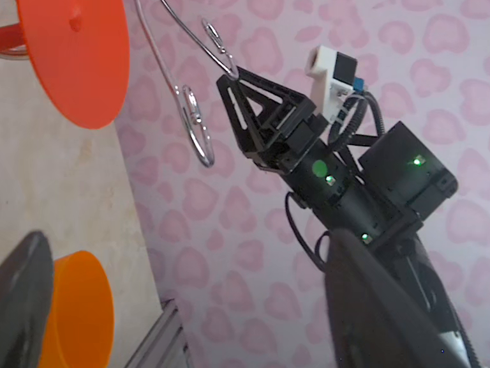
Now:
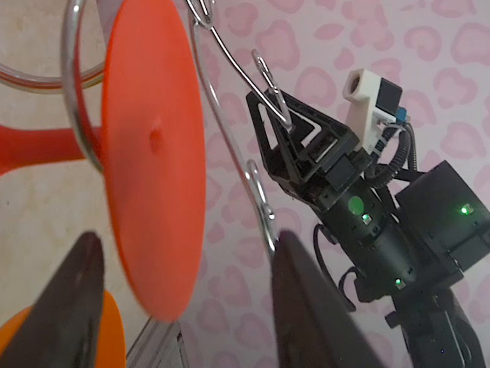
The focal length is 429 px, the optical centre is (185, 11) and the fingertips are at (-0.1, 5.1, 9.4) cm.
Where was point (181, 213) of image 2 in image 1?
[103, 74]
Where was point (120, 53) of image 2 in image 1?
out of view
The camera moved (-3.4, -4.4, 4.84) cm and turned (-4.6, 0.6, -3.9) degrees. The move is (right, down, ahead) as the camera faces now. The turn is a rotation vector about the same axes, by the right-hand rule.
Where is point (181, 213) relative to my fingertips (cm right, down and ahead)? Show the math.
In image 1: (103, 74)
Lens distortion: small
Corrected for the turn = (103, 74) rotated by (4.6, -0.6, 3.9) degrees = (96, 33)
Disparity in y = 33 - 213 = -180 px
Pixels from centre = 33 - 11 = 22 px
Depth = (focal length × move down - pixels from centre × move ahead) / disparity = (429 × (-4.4) - 22 × 4.84) / (-180) = (-1887.6 - 106.48) / (-180) = -1994.08 / (-180) = 11.1 cm
Right of the camera ≈ -0.1 cm
Down from the camera ≈ 4.9 cm
Offset = (right, down, depth) - fingertips = (-0.1, 4.9, 11.1) - (-0.1, 5.1, 9.4) = (0.0, -0.2, 1.7) cm
Would closing now pinch that exact spot? no
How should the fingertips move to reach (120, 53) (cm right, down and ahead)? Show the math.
In image 1: out of view, so can't triangulate
Depth by eye ≈ 9.8 cm
Right of the camera = (x - centre x) × depth / focal length = (120 - 185) × 9.8 / 429 = -1.5 cm
Down from the camera = (y - centre y) × depth / focal length = (53 - 11) × 9.8 / 429 = 1.0 cm
Offset = (right, down, depth) - fingertips = (-1.5, 1.0, 9.8) - (-0.1, 5.1, 9.4) = (-1.4, -4.1, 0.4) cm
Would closing now pinch that exact spot? no
